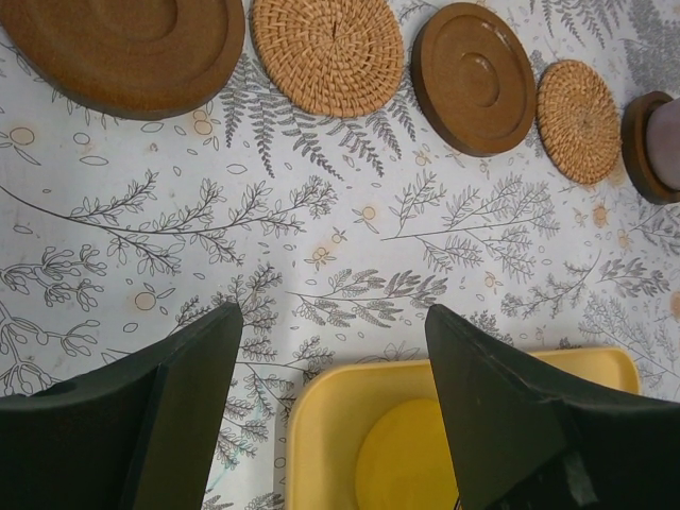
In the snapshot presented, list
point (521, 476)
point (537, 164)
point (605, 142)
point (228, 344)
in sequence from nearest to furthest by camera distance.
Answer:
point (521, 476), point (228, 344), point (537, 164), point (605, 142)

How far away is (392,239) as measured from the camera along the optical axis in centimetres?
26.1

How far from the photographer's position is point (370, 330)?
249 mm

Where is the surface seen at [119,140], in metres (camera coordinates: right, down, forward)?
(-0.107, -0.058, 0.196)

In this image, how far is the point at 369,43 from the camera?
255mm

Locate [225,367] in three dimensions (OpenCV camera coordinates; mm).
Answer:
(-37, 33, 129)

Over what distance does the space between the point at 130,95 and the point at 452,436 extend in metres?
0.197

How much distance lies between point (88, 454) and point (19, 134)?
0.591 ft

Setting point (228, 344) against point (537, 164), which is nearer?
point (228, 344)

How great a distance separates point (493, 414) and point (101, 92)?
204 millimetres

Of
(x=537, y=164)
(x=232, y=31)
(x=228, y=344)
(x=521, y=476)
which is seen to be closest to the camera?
(x=521, y=476)

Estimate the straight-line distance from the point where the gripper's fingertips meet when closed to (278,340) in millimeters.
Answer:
84

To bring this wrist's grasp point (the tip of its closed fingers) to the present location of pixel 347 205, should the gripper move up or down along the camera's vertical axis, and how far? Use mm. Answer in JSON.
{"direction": "up", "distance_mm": 52}

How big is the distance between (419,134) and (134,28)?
173mm

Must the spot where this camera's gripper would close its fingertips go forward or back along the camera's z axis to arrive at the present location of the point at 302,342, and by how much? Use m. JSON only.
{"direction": "forward", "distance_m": 0.080}

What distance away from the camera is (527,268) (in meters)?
0.312

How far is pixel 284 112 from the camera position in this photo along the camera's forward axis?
23.5 cm

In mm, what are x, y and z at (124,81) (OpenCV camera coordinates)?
(-101, -84, 190)

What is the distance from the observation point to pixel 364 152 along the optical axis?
0.256m

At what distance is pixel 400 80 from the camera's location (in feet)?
0.863

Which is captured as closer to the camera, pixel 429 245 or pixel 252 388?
pixel 252 388

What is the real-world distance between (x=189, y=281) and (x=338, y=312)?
0.276 ft

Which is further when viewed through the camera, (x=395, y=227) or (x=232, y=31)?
(x=395, y=227)

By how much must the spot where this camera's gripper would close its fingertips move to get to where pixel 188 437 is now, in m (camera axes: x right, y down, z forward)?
(-0.033, 0.023, -0.052)

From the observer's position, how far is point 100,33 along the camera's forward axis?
0.188m

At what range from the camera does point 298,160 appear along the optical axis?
23.6cm

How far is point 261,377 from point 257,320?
30 mm
